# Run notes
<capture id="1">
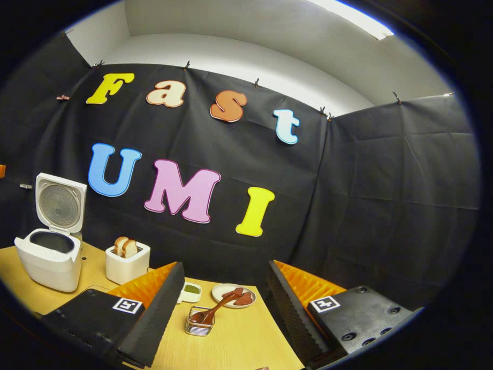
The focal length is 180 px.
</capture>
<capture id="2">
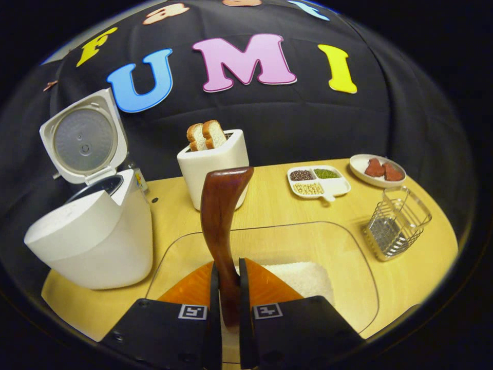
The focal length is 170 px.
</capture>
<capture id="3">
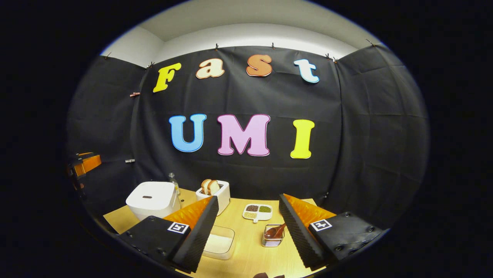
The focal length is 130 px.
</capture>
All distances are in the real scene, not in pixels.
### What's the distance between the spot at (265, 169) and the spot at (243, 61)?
95.4 cm

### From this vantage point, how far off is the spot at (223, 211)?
59.1 cm

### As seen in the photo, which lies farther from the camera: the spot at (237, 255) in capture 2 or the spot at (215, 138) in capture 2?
The spot at (215, 138) in capture 2

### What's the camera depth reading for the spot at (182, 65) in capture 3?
80.9 cm

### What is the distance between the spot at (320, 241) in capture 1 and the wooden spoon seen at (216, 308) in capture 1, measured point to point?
69.6 cm

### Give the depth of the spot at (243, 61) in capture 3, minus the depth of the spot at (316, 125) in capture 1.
-36.1 cm

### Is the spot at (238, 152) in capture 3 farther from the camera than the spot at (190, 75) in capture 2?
Yep

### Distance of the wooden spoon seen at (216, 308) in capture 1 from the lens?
38.9 cm

